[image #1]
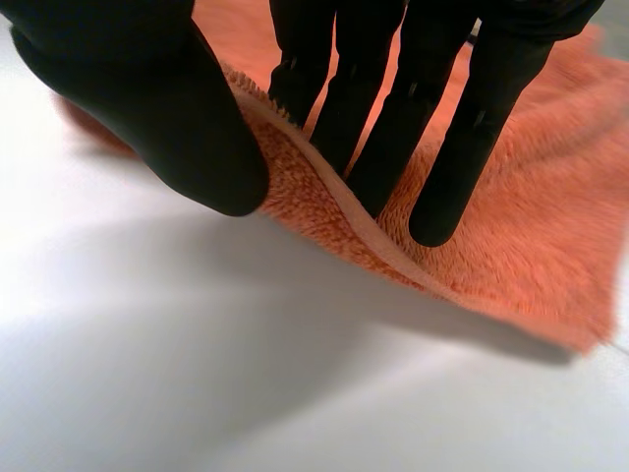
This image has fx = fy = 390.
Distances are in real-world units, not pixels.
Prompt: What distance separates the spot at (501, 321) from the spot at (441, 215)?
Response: About 0.092 m apart.

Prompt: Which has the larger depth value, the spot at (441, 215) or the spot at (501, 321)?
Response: The spot at (501, 321) is further away.

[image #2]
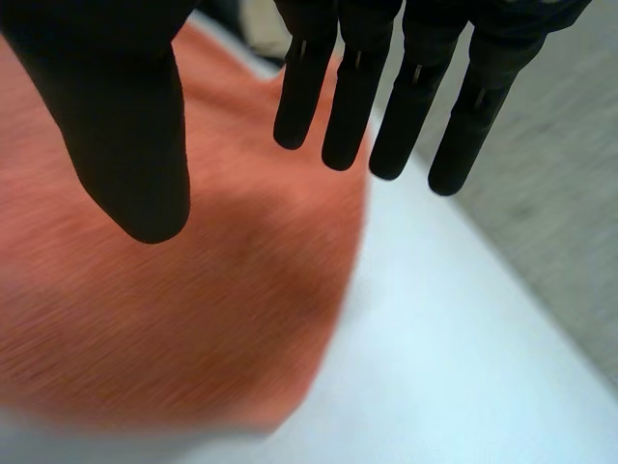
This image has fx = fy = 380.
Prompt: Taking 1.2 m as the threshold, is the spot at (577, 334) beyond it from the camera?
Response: No

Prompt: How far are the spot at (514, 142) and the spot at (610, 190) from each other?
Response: Estimated: 0.138 m.

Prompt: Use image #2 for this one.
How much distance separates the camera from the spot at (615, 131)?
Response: It's about 0.483 m away.

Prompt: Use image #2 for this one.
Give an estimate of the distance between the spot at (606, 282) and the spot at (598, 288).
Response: That's roughly 0.013 m.

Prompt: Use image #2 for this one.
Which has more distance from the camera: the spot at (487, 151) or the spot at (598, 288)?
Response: Looks like the spot at (487, 151).

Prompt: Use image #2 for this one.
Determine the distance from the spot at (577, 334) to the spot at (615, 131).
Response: The distance is about 0.278 m.

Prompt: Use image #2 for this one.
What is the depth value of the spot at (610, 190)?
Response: Somewhere near 0.493 m.

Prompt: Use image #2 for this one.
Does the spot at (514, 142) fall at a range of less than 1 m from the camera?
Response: Yes

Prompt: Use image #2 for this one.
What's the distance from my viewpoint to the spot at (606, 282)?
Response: Approximately 0.504 m.

